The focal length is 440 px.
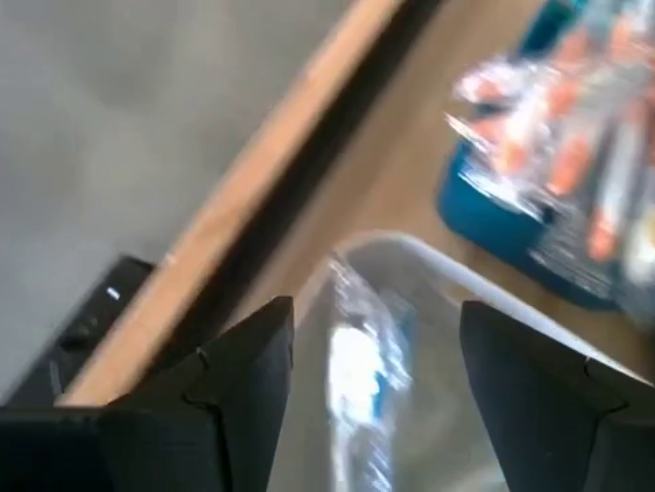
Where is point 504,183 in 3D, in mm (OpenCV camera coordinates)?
(58, -20, 144)

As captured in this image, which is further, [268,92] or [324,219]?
[268,92]

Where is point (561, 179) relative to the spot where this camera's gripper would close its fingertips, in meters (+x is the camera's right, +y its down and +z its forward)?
(0.063, -0.042, 0.033)

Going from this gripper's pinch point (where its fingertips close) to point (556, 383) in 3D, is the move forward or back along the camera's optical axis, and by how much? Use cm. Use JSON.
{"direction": "back", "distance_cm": 4.3}

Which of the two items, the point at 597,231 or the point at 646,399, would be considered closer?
the point at 646,399

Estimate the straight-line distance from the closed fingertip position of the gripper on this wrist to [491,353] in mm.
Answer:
30

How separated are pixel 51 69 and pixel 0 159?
0.904ft

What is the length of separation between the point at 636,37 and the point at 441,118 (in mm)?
98

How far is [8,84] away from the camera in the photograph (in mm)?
1178

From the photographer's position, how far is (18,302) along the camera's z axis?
3.400ft

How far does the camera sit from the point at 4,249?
1067mm

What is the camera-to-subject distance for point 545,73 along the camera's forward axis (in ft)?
0.486

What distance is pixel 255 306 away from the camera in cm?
21.6

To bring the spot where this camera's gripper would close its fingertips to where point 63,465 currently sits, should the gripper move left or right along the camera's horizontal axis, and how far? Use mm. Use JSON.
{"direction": "left", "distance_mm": 35}

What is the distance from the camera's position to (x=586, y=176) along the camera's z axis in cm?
14.7

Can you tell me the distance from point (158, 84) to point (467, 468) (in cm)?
123.1

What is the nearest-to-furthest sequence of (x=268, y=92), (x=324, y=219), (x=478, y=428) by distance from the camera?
(x=478, y=428), (x=324, y=219), (x=268, y=92)

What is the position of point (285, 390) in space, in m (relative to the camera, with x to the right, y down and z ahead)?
(-0.009, 0.031, 0.095)

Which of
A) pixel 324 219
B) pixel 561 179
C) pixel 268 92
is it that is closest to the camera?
pixel 561 179

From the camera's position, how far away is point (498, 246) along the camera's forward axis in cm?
21.2

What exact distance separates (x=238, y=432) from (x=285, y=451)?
15.0 cm

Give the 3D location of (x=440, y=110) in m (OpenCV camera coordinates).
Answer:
(0.064, -0.076, 0.248)

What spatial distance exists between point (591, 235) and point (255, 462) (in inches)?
5.34

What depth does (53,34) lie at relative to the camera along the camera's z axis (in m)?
1.218

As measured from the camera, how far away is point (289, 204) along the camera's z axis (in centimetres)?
23.0

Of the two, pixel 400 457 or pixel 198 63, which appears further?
pixel 198 63

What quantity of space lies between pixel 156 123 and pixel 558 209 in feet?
3.846
